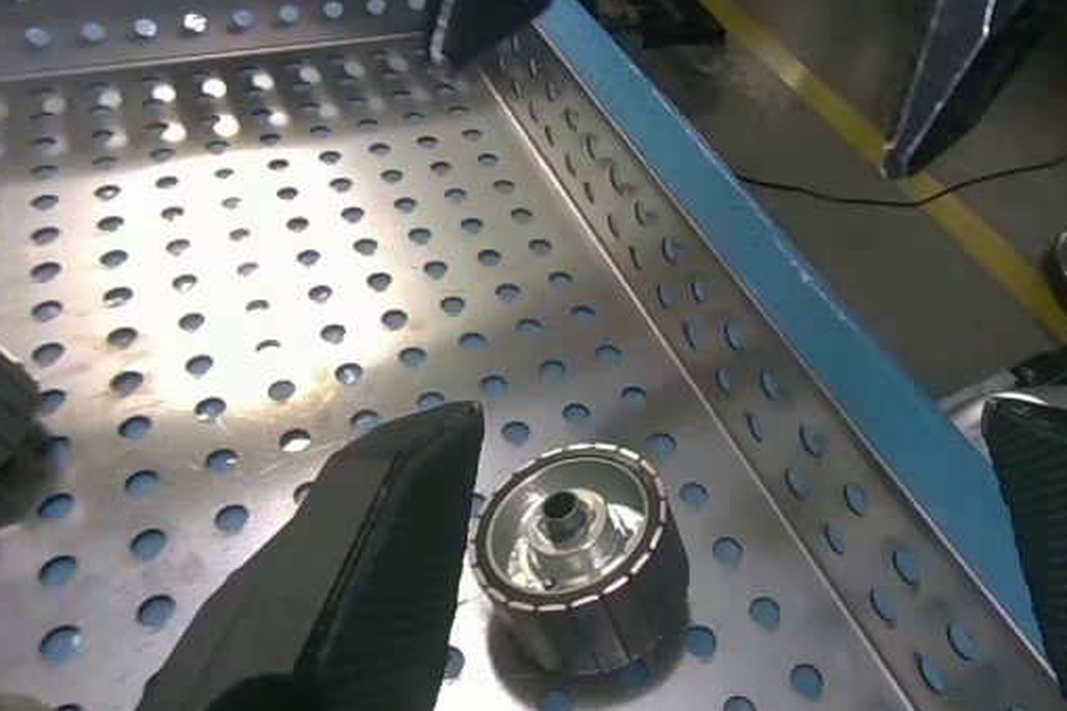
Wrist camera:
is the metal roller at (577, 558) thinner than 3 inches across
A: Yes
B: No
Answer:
A
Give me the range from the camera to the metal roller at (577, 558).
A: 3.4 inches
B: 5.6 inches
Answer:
B
